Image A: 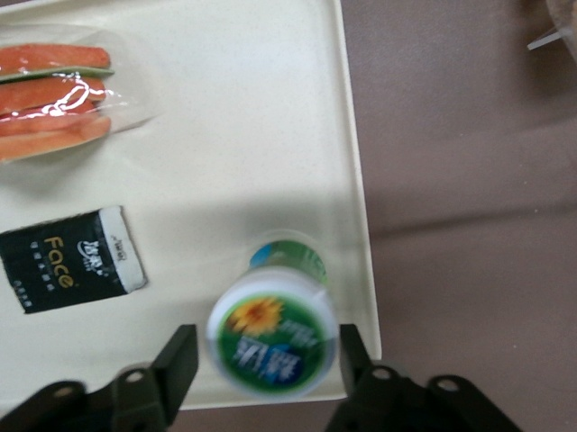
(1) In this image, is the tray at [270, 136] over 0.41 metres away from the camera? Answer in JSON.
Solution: {"estimate": false}
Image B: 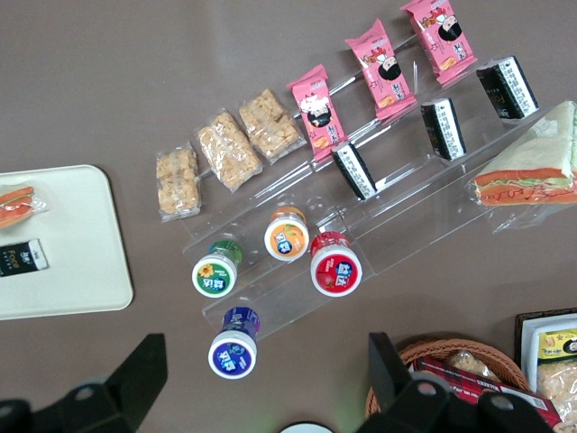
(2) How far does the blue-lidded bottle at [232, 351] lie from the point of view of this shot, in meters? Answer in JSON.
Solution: {"estimate_m": 0.398}
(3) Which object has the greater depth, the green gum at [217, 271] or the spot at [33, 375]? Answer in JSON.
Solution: {"estimate": "spot at [33, 375]"}
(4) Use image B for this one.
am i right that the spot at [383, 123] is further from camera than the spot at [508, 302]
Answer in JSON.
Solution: {"estimate": false}
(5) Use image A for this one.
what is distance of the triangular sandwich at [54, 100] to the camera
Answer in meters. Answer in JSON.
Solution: {"estimate_m": 0.179}
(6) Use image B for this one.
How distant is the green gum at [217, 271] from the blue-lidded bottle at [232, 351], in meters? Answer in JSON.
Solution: {"estimate_m": 0.101}
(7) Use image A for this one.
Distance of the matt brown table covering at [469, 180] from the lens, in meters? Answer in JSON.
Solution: {"estimate_m": 0.204}
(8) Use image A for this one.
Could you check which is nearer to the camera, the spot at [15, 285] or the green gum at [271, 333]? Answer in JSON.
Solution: {"estimate": "green gum at [271, 333]"}
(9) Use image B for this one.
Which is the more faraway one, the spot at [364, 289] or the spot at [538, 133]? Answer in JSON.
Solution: {"estimate": "spot at [364, 289]"}
